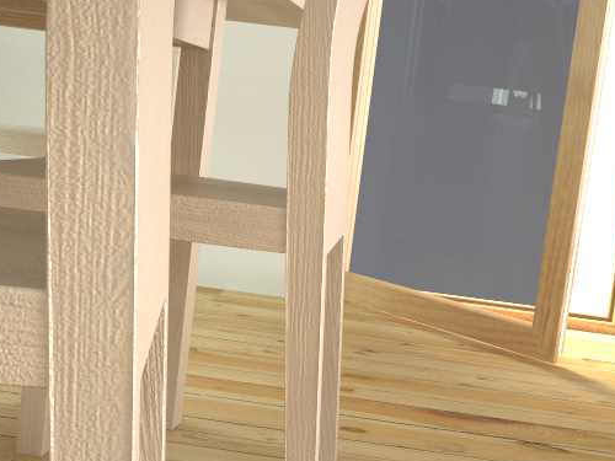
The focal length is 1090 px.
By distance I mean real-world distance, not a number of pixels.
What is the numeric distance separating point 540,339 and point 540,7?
33.3 inches

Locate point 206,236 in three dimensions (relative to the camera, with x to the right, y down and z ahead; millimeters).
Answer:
(-112, 7, 1211)

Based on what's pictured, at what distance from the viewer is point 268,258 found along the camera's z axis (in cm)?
330

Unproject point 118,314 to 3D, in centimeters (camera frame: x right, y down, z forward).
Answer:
(-9, 4, 55)

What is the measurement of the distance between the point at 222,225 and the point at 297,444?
0.26m

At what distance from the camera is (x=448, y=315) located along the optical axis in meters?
2.97

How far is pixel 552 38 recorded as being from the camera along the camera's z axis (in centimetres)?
274

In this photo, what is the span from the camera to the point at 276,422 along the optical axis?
1936mm

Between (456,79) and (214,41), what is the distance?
1.36 meters

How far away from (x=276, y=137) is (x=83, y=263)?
8.99 ft

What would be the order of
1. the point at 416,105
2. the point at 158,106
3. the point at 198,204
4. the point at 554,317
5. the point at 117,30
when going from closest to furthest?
the point at 117,30, the point at 158,106, the point at 198,204, the point at 554,317, the point at 416,105

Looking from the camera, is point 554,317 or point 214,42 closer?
point 214,42

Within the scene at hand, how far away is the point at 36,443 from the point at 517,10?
1777mm

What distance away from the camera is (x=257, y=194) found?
1.36 metres

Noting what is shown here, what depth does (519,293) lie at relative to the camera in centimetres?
279

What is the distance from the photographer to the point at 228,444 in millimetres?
1774

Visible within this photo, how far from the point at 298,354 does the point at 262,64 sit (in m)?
2.13

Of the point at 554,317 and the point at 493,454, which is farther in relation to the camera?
the point at 554,317

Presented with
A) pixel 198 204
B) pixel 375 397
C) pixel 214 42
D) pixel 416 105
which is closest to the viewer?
pixel 198 204

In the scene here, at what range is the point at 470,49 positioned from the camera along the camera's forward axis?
2954 millimetres

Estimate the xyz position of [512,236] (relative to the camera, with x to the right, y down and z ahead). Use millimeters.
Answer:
(534, 16, 2819)

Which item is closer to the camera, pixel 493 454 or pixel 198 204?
pixel 198 204

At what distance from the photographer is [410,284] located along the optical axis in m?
3.11
